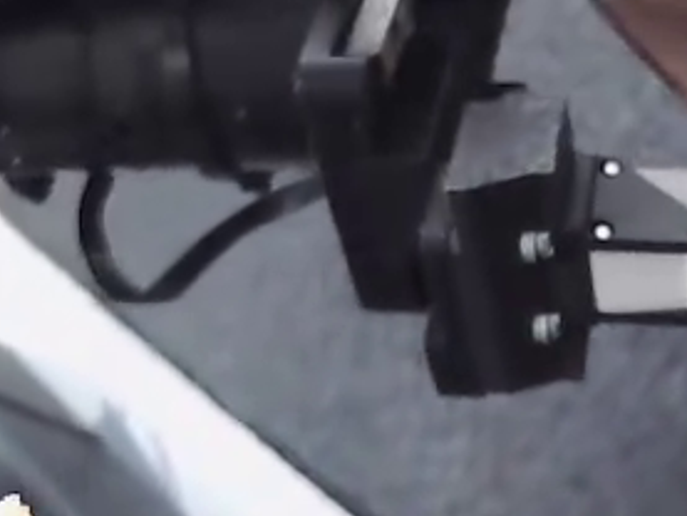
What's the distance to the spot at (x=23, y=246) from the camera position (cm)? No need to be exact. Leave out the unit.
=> 64
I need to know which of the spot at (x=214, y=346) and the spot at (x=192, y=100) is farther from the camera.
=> spot at (x=214, y=346)
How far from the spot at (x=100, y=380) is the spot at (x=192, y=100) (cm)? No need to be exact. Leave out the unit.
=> 31
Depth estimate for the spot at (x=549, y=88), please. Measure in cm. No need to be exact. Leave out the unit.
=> 46
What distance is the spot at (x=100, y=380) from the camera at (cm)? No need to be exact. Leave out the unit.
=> 55
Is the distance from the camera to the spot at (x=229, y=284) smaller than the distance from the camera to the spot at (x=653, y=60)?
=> No.
